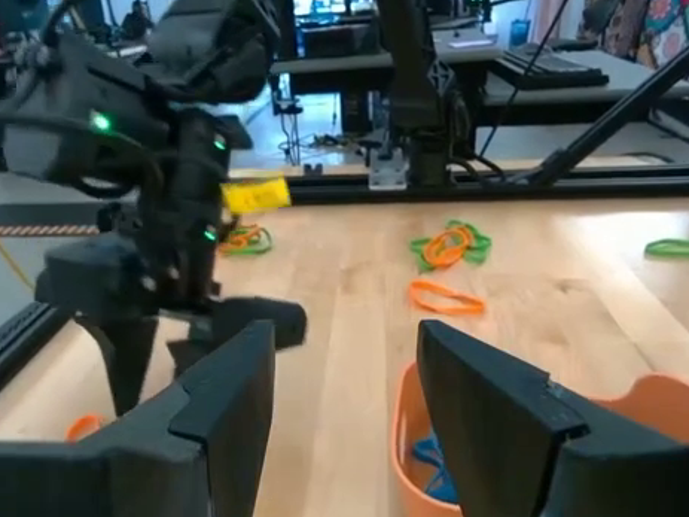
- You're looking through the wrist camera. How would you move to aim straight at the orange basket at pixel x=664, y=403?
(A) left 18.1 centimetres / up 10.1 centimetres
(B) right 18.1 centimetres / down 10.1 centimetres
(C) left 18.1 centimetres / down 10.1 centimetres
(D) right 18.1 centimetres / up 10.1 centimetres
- B
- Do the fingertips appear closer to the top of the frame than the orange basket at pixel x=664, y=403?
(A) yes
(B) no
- A
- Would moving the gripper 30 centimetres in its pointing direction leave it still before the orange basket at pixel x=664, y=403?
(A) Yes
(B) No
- B
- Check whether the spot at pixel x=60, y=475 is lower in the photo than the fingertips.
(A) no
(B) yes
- B
